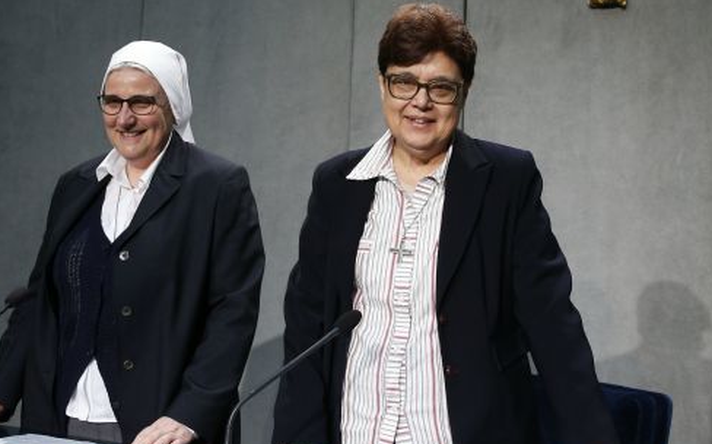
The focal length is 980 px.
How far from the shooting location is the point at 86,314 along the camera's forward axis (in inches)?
79.2

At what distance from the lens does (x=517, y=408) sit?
5.65 ft

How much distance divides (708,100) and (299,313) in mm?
2045

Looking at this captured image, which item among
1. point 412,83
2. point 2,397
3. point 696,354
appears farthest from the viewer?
point 696,354

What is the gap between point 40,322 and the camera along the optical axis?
81.8 inches

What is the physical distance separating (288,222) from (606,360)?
1211 mm

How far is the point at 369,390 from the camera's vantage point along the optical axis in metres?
1.71

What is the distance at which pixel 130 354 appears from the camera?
6.53 ft

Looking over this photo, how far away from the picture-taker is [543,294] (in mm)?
1697

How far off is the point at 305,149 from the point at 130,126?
5.18ft

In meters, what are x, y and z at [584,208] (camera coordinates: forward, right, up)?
(3.39, 0.77, 0.05)

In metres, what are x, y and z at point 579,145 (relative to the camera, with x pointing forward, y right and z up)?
(3.41, 0.76, 0.26)

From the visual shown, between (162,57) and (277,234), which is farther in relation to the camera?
(277,234)

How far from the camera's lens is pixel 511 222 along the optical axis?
5.73 ft

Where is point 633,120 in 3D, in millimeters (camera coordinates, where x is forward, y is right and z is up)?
(3380, 935, 344)

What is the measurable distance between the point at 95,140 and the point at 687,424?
7.95 ft

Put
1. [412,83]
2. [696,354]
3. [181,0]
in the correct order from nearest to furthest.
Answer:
1. [412,83]
2. [696,354]
3. [181,0]

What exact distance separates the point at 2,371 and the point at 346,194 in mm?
899

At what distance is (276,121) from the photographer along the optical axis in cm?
370

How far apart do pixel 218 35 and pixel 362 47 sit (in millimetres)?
602

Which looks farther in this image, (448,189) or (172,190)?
(172,190)

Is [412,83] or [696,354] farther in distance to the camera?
[696,354]

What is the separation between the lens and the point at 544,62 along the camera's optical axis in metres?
3.46
